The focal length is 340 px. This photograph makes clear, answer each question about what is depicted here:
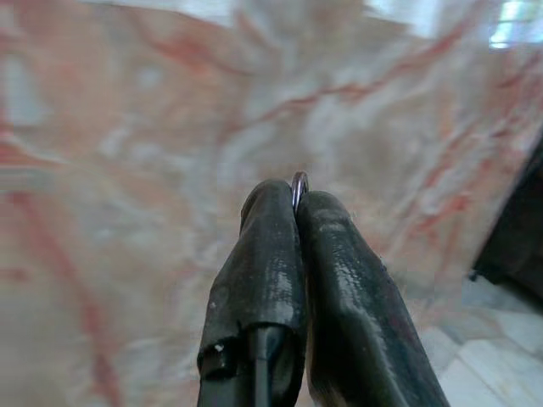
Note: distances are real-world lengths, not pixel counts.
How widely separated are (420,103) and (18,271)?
362 millimetres

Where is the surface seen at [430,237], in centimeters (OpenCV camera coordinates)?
(24.4, 5.4, 52.1)

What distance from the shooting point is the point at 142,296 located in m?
0.257

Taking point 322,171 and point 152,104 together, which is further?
point 322,171

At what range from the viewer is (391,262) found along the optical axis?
0.485 m

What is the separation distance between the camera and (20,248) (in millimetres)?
193

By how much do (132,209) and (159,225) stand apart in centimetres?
2.4

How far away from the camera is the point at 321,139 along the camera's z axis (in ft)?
0.949

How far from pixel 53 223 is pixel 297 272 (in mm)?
188

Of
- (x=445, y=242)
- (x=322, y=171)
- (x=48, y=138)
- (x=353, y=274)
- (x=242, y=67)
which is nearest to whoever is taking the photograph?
(x=353, y=274)

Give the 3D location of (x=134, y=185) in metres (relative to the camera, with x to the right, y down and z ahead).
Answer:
(-0.086, -0.011, 0.214)

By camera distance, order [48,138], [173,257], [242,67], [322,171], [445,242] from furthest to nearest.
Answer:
1. [445,242]
2. [322,171]
3. [173,257]
4. [242,67]
5. [48,138]

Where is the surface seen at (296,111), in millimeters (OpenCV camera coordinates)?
(19, -69, 259)

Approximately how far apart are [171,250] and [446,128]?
1.104 feet

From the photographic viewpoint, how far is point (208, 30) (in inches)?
7.68

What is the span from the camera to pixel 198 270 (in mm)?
277

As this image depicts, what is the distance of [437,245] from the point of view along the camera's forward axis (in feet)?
1.809

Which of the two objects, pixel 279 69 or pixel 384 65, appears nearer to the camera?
pixel 279 69

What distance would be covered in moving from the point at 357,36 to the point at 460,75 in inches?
6.57

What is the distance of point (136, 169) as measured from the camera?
0.210m

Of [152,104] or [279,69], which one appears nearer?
[152,104]

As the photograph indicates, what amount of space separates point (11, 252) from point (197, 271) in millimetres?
125

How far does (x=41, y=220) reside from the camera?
192 millimetres
